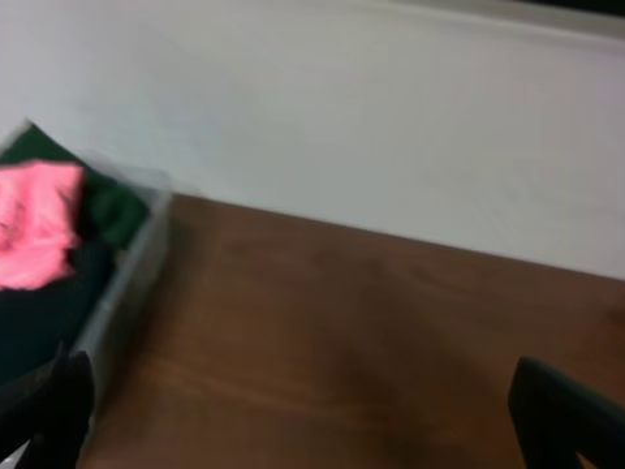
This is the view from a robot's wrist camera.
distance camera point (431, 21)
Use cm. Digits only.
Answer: 52.0
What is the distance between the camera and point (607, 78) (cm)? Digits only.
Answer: 53.7
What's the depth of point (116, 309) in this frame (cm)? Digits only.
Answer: 47.1
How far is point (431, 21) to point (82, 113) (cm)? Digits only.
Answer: 55.1
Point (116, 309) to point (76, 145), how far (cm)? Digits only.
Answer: 39.8
